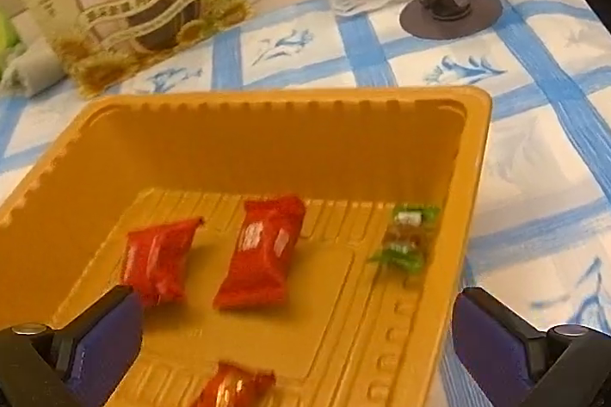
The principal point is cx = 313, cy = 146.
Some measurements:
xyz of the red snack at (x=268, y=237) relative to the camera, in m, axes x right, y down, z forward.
(-0.016, 0.049, 0.335)
